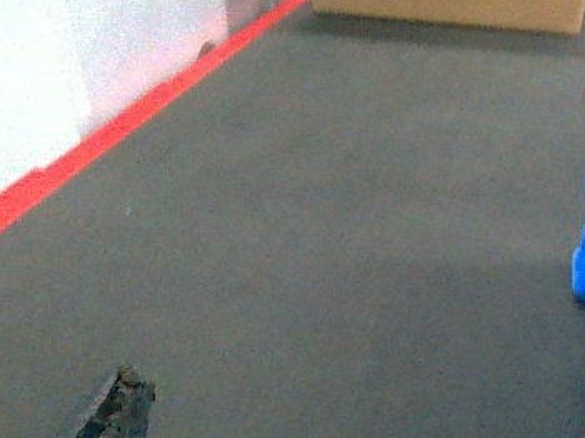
**what is distance between the spot at 454,217 and the spot at 134,95
A) 5.0 inches
B) 12.2 inches
C) 7.8 inches
D) 19.2 inches**
D) 19.2 inches

**what is distance between the spot at 147,280 and the spot at 132,105
A) 9.6 inches
B) 16.2 inches**
B) 16.2 inches

**what is distance between the spot at 42,290 and the spot at 522,317
A) 5.3 inches
B) 23.7 inches
C) 14.4 inches
D) 8.8 inches**
C) 14.4 inches

**the camera and the spot at 522,317 less than 50 inches apart?
A) Yes
B) No**
A) Yes

**Estimate how far from the lens the spot at 147,280 is.
A) 13.0 inches
B) 21.5 inches**
B) 21.5 inches

